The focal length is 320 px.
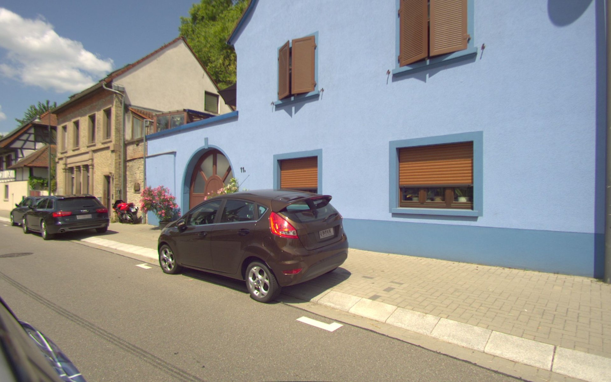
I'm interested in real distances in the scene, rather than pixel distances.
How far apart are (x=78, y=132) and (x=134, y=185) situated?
8299mm

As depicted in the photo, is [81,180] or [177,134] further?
[81,180]

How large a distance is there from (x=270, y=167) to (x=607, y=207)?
7147mm

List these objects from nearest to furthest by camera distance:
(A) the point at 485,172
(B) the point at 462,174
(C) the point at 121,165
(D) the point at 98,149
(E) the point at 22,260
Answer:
(A) the point at 485,172
(B) the point at 462,174
(E) the point at 22,260
(C) the point at 121,165
(D) the point at 98,149

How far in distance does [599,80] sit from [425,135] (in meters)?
2.60

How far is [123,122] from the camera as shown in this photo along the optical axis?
53.5ft

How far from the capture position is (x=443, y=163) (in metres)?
6.31

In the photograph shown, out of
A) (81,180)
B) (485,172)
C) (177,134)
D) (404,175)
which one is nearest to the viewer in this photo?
(485,172)

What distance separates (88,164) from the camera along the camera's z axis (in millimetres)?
18039

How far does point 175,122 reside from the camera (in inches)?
531

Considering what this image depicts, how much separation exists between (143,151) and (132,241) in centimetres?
664

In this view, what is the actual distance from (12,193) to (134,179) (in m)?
20.4

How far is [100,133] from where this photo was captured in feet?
56.6

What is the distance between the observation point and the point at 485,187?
18.6 feet

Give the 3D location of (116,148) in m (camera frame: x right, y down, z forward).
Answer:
(-9.38, -2.05, 16.17)

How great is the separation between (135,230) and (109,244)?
3632 millimetres

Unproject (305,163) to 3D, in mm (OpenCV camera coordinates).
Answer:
(137, -697, 8635)

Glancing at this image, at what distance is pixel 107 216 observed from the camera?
11.3 meters

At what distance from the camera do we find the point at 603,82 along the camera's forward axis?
467cm

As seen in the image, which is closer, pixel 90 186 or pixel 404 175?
pixel 404 175

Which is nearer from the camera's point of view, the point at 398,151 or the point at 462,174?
the point at 462,174

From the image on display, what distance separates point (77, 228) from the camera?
34.4 feet

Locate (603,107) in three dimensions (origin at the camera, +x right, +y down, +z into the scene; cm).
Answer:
(445, -118, 466)
